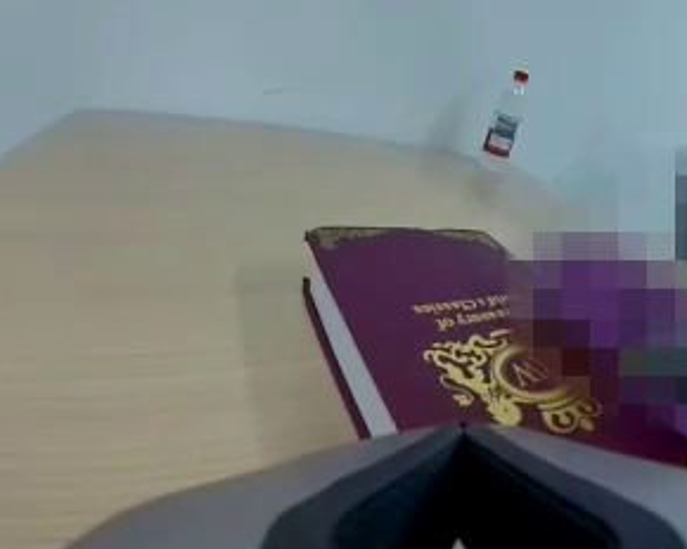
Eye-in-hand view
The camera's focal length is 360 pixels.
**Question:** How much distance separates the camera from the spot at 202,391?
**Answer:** about 17.3 centimeters

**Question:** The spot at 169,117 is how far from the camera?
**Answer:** about 60.3 centimeters

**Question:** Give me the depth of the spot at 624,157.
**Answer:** about 93.8 centimeters

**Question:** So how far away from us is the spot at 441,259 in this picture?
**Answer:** about 22.6 centimeters

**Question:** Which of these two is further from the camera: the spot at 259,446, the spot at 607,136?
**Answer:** the spot at 607,136

